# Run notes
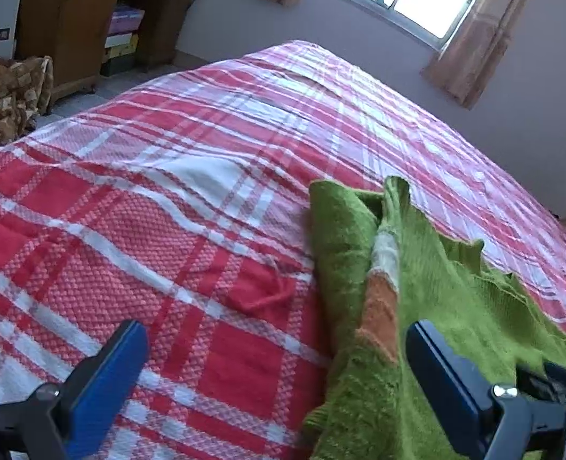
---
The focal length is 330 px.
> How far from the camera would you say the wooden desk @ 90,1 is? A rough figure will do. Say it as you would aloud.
Ninety centimetres
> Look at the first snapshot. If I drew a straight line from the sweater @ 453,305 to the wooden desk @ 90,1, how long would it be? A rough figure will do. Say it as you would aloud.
One hundred forty-eight centimetres
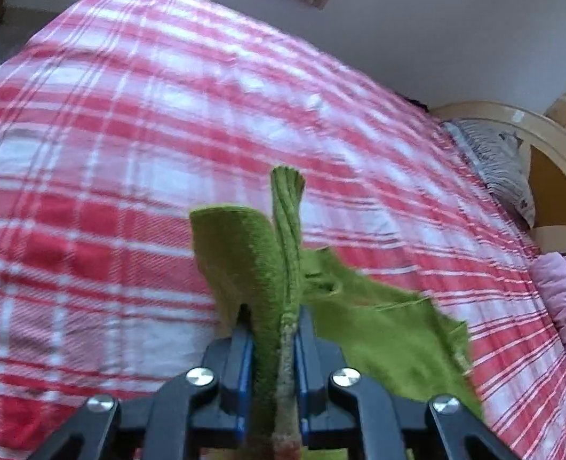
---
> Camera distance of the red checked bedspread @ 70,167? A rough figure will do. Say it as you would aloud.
Twenty-five centimetres
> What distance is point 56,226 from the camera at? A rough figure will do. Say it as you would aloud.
Twenty-one centimetres
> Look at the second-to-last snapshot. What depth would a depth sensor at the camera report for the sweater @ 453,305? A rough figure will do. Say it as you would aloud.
Twenty centimetres
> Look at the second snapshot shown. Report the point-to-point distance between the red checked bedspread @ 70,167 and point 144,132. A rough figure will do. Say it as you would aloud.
Eleven centimetres
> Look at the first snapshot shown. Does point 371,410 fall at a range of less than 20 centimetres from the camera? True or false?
True
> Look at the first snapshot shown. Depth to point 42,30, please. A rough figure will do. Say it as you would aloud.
Eighty-five centimetres
